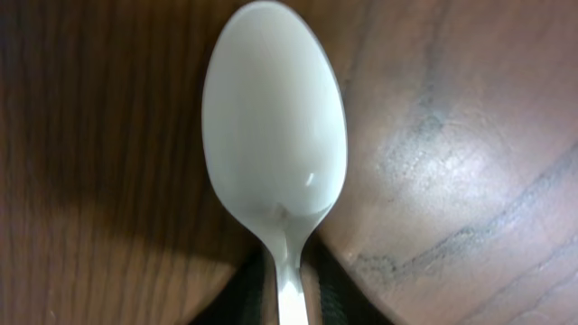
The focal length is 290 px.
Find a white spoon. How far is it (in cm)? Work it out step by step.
Position in the image: (275, 136)
Opposite edges: (207, 162), (346, 162)
Size in the image = 346 − 207 = 139 px
Physical size ≈ 3.6 cm
Distance from the camera = focal length × physical size / size in the image = 290 × 3.6 / 139 = 7.5 cm
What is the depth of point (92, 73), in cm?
7.4
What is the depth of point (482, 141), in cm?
7.8
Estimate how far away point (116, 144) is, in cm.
8.1
